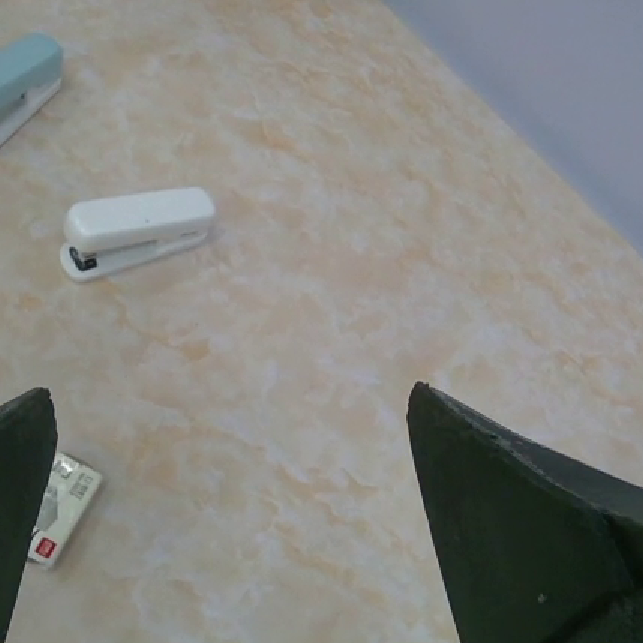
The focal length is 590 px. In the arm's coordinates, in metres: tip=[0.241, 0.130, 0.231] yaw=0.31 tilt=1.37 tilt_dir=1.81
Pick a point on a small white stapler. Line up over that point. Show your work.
Small white stapler: at (114, 234)
Going straight down, the gripper lands at: (127, 529)
Error right in the image ≈ -0.029 m
Error up in the image ≈ 0.162 m
Image right, in the arm's axes = (cos(yaw), sin(yaw)) = (cos(0.31), sin(0.31)) = (0.952, 0.305)
Image up, in the arm's axes = (-sin(yaw), cos(yaw)) = (-0.305, 0.952)
Move = error right * image right + error up * image up = -0.029 * (0.952, 0.305) + 0.162 * (-0.305, 0.952) = (-0.077, 0.145) m
New position = tip + move = (0.241, 0.130) + (-0.077, 0.145) = (0.164, 0.275) m
Length of the move = sqrt((-0.077)^2 + 0.145^2) = 0.164 m
Lined up before the move (within 0.02 m)? 0.164 >= 0.02, so no
